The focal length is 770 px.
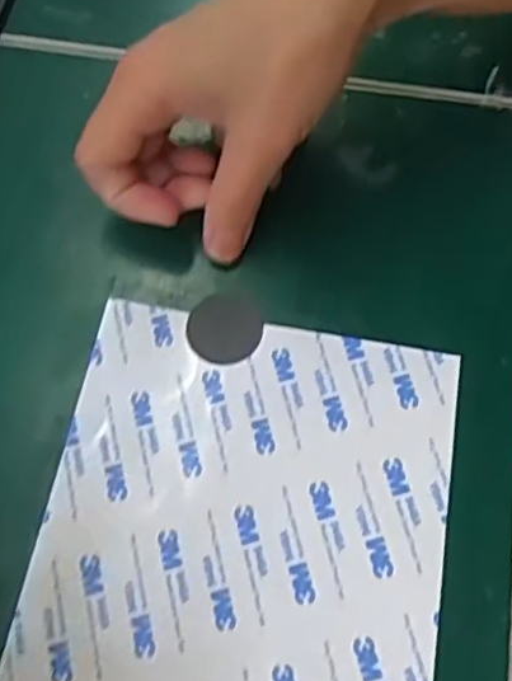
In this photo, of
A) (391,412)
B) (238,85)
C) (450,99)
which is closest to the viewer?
(238,85)

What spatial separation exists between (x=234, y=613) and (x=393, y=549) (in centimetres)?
5.7

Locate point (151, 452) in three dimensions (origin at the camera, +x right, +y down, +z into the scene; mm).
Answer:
(-38, 40, 284)

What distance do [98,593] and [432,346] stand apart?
0.483ft

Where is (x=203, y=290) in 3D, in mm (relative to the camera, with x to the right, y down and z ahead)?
(-21, -20, 304)

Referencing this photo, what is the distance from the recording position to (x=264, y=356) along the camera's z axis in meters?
0.294

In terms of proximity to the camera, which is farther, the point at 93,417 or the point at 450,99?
the point at 450,99

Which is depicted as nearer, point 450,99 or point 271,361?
point 271,361

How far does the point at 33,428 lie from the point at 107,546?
6.4 centimetres

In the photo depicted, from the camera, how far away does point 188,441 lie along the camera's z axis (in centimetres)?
28.4

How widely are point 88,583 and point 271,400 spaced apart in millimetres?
89

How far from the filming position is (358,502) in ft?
0.897

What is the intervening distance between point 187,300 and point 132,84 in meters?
0.085

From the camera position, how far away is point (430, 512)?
271 mm

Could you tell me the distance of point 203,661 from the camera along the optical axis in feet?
0.849

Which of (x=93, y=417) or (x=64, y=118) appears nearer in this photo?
(x=93, y=417)

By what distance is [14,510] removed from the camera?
297mm

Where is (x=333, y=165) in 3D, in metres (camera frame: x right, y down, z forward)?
(0.033, -0.074, 0.323)

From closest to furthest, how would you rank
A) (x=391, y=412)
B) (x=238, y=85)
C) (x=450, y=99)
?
(x=238, y=85), (x=391, y=412), (x=450, y=99)

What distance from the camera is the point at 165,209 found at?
0.293 metres

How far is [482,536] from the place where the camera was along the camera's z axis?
269mm

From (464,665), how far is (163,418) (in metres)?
0.129

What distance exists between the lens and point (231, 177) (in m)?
0.279
